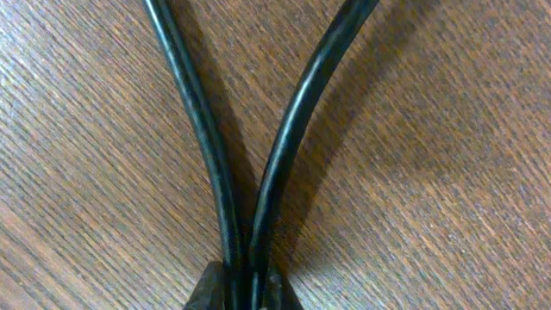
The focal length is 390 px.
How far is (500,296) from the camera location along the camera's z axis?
0.334ft

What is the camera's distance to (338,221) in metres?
0.097

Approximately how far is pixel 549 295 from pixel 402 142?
55 mm

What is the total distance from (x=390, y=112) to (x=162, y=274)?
6.9cm

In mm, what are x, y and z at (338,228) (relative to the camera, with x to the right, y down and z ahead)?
(15, 18, 97)

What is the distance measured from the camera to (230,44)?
88 mm

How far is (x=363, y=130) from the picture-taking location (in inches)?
3.66

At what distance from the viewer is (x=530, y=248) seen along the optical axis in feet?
0.328

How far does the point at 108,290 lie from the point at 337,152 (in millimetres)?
68

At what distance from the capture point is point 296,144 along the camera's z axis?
88mm

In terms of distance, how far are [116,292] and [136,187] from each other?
0.094 ft

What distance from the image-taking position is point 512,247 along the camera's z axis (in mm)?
100

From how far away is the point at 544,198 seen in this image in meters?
0.098

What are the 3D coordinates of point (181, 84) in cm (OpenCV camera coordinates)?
(-2.1, -1.6, 8.6)

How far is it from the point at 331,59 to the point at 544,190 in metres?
0.062

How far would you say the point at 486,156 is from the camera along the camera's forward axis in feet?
0.312

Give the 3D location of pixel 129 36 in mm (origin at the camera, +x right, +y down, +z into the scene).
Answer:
(-34, -28, 87)
